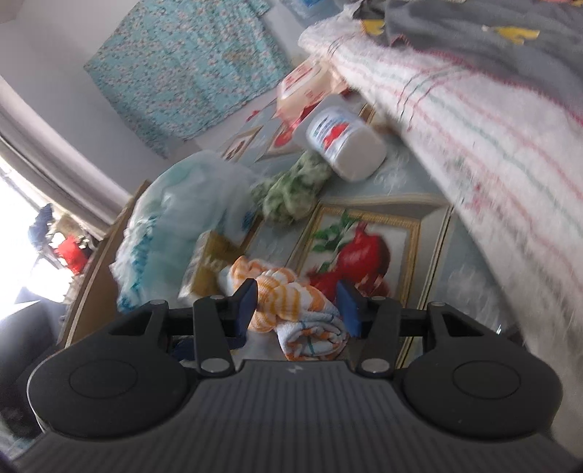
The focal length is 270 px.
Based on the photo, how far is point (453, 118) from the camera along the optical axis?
13.7 cm

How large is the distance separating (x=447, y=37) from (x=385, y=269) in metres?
0.24

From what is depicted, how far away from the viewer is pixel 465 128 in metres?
0.13

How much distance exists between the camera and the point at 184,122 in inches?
71.77

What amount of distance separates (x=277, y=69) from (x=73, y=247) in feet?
6.96

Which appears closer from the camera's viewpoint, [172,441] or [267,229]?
[172,441]

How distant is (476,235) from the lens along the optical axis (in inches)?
4.83

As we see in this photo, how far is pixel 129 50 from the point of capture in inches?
55.16

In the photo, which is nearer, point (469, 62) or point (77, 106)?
point (469, 62)

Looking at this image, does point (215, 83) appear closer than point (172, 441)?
No

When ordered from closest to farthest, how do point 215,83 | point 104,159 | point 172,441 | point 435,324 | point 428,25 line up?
point 172,441, point 435,324, point 428,25, point 104,159, point 215,83

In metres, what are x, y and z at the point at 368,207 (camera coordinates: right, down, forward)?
(0.061, -0.012, 0.219)

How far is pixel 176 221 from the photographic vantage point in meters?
0.28

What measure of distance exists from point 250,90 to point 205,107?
0.35 m

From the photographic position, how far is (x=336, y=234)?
0.23 m

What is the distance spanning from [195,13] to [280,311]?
1978 mm

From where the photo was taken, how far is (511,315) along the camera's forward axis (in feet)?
0.32

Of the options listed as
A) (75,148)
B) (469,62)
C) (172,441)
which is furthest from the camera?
(75,148)

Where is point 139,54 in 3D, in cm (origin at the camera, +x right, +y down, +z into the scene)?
(-110.3, -119.2, 144.4)

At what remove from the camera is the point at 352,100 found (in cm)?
34.6

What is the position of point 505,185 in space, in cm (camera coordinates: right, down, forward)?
(9.9, -1.7, 10.0)

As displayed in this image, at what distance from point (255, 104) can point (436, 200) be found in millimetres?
1878

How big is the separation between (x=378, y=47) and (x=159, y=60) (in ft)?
6.14
